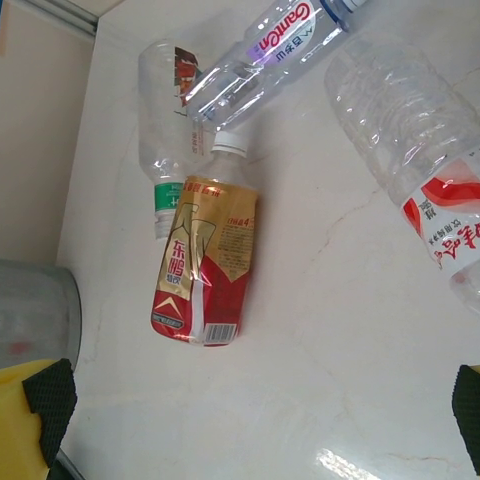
Relative to the gripper's current aim, how far over and up or down is the purple-lettered bottle located at (265, 55) in millimeters? A rough figure will do. It needs 1 mm right and 63 mm up.
my fingertips and the gold-and-red bottle located at (203, 265): how far apart in millimeters? A rough figure will do. 232 mm, roughly.
How far laterally do the gripper fingers have to travel to be aligned with the green-labelled bottle located at (163, 130) in millimeters? A rough figure will do. Approximately 100 mm left.
how much further forward from the gripper tips to the green-labelled bottle located at (163, 130)
Give it in millimeters. A rough figure will do. About 329 mm along the axis.
Along the direction of approach, how far does the purple-lettered bottle located at (265, 55) lie ahead of the tips in millimeters? A rough figure will do. 276 mm or so.
